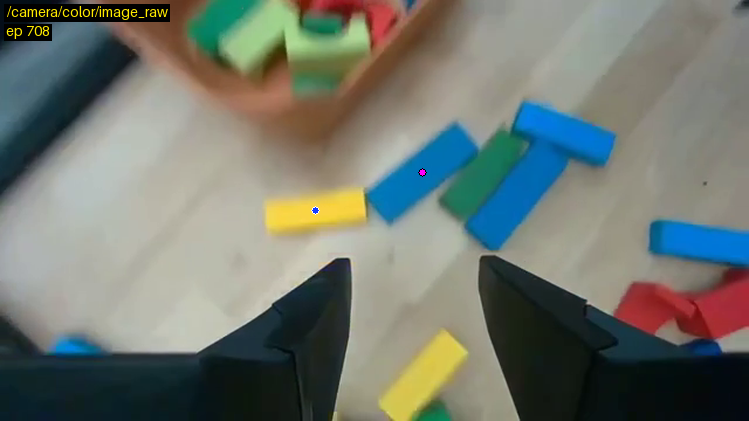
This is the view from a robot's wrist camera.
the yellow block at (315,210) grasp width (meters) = 0.03
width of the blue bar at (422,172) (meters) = 0.03
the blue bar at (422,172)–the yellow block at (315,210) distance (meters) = 0.09
